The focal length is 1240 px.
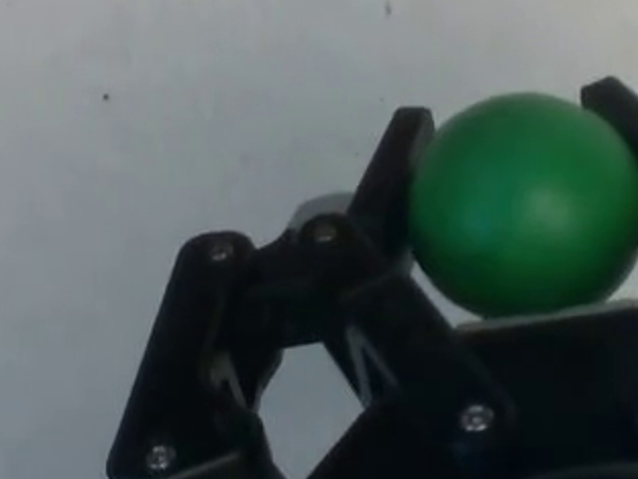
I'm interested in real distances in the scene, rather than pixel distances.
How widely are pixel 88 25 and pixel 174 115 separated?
0.045 metres

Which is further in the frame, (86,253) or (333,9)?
(86,253)

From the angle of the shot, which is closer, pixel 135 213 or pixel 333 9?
pixel 333 9

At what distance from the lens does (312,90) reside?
0.467 m

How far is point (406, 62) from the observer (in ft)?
1.499

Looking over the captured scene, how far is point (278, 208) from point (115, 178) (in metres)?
0.066

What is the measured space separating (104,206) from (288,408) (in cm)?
11.6

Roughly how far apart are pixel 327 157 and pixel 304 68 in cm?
3.6

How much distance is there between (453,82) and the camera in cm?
45.8

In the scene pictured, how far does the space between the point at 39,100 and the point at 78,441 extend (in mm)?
159

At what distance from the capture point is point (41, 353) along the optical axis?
53.8 cm

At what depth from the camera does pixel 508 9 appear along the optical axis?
1.455 ft

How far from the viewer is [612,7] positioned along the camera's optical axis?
438 millimetres

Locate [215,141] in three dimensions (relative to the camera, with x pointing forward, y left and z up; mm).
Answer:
(482, 40, 38)

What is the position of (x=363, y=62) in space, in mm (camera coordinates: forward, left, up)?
(460, -17, 65)

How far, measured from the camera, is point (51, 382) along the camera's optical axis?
54.4 cm

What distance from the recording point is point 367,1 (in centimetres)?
45.0

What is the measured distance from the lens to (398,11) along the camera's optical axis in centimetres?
45.0

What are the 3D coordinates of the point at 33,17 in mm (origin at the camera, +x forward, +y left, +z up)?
(471, 106, 82)
